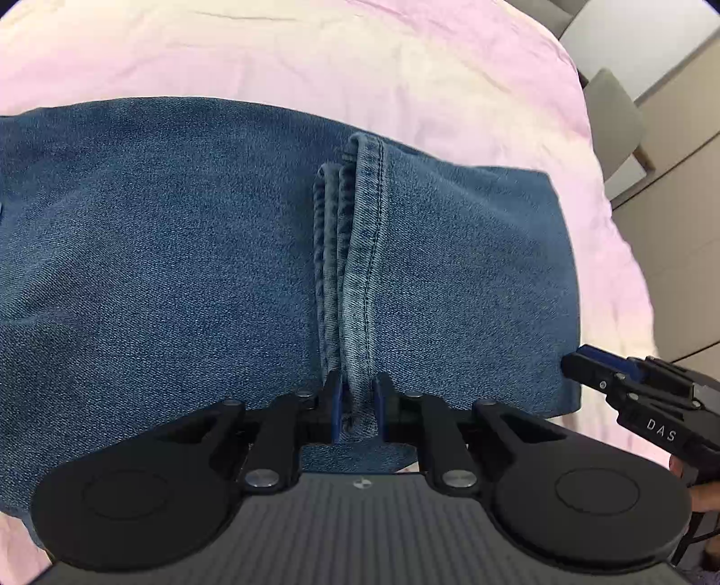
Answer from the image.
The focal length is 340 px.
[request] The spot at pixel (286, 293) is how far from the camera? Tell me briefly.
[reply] Along the camera's viewing axis, the spot at pixel (286, 293) is 0.151 m out.
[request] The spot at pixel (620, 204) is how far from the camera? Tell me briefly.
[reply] Along the camera's viewing axis, the spot at pixel (620, 204) is 1.151 m out.
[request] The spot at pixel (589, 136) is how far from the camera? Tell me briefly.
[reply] Along the camera's viewing axis, the spot at pixel (589, 136) is 0.591 m out.
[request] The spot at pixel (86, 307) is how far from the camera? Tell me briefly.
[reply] Along the camera's viewing axis, the spot at pixel (86, 307) is 0.112 m out.
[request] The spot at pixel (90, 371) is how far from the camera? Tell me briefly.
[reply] Along the camera's viewing axis, the spot at pixel (90, 371) is 0.106 m out.
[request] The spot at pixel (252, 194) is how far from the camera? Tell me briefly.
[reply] Along the camera's viewing axis, the spot at pixel (252, 194) is 0.154 m out.
